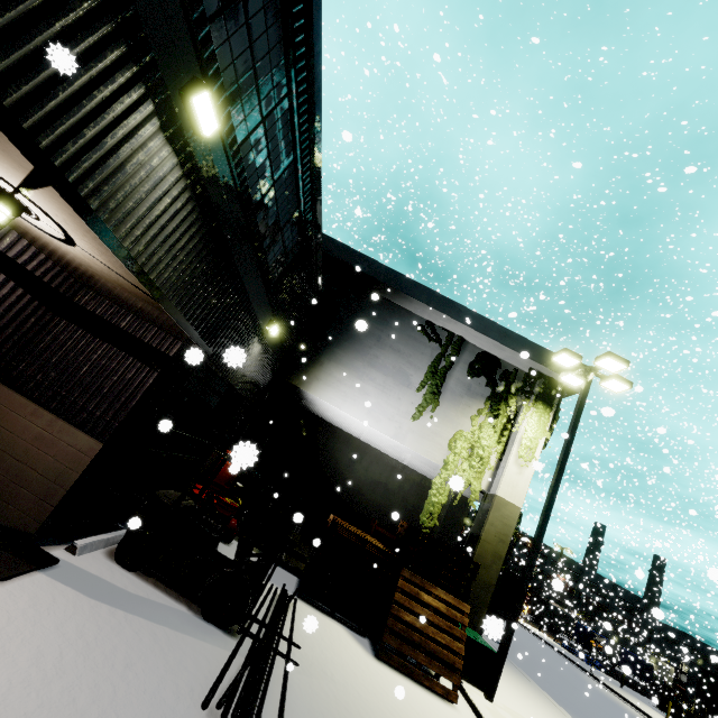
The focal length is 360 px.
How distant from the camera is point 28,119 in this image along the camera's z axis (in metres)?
2.62

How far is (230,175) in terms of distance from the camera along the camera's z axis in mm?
4992

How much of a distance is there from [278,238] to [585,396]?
1055 centimetres

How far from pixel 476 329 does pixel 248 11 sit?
37.6 ft

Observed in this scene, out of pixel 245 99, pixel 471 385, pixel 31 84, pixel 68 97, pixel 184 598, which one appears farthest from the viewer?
pixel 471 385

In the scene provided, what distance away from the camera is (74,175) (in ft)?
10.2

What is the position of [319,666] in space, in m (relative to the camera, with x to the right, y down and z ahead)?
(-0.68, 5.29, 6.17)

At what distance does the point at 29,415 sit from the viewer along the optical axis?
5418 millimetres

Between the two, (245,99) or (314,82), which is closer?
(245,99)

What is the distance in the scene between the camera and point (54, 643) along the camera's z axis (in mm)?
3662

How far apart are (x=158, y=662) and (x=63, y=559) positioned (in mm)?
2179

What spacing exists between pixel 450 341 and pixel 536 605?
205 feet

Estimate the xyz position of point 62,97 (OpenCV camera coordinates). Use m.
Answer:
(-2.26, -2.00, 2.74)

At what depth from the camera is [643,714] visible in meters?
23.8

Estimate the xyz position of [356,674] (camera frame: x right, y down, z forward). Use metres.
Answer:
(-0.05, 5.85, 6.65)

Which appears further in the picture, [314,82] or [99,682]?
[314,82]

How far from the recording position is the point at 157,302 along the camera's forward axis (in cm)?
414

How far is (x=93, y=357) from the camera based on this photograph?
5789mm

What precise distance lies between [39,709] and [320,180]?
8.16 meters

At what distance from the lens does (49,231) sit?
3750 mm

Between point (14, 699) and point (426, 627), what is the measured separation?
7.94 m

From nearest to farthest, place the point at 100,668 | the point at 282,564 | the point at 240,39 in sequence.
the point at 100,668, the point at 240,39, the point at 282,564

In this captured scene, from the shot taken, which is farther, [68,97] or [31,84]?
[68,97]
